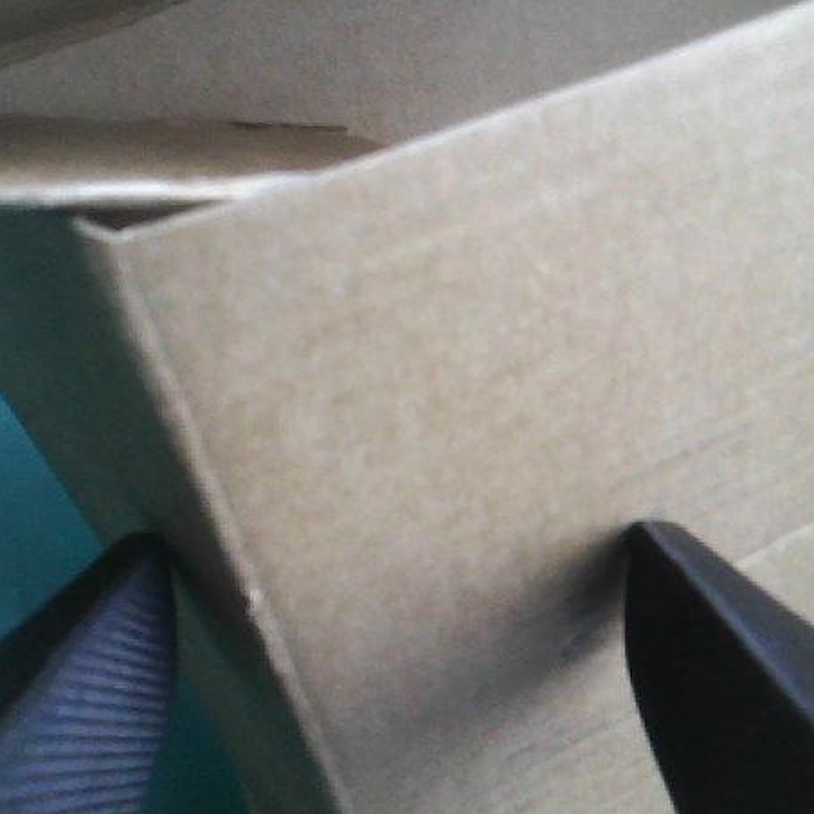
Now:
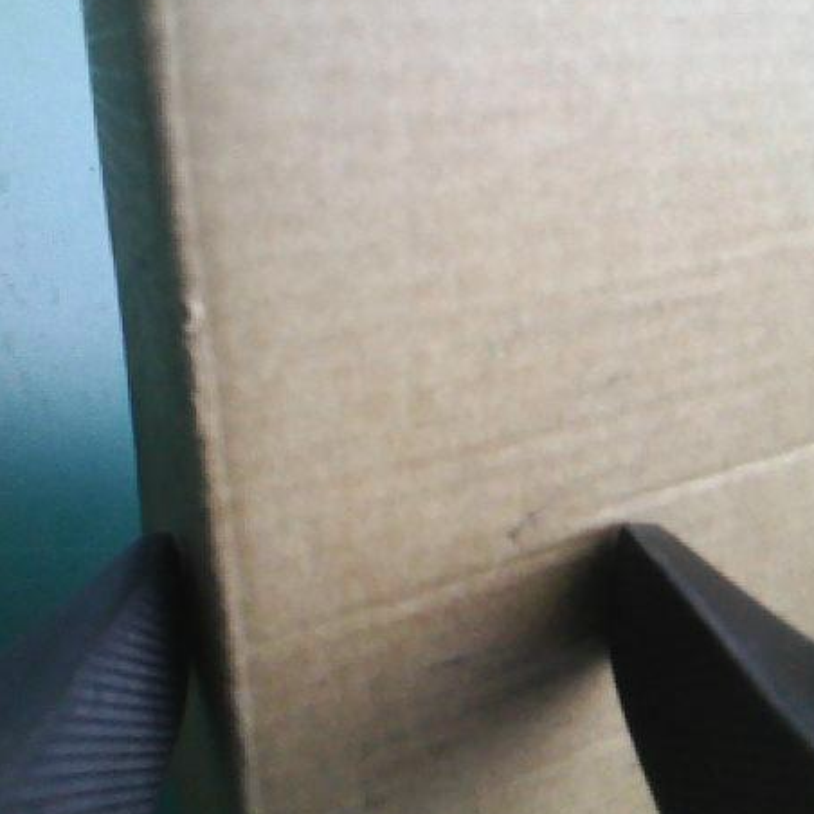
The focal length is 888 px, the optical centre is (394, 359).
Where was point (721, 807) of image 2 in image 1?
on the gripper
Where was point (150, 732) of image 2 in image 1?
on the gripper
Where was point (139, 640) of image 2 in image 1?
on the gripper
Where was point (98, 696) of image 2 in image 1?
on the gripper
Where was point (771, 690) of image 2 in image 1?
on the gripper
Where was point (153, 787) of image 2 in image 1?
on the gripper
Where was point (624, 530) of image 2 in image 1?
on the gripper
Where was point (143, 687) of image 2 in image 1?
on the gripper
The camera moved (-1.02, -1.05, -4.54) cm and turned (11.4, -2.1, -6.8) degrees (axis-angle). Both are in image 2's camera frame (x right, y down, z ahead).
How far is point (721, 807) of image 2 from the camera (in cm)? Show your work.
Same point in image 1: it moves with the camera, so can't triangulate
Depth ≈ 8.6 cm
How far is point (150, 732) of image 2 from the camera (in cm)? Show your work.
Same point in image 1: it moves with the camera, so can't triangulate
Depth ≈ 10.1 cm
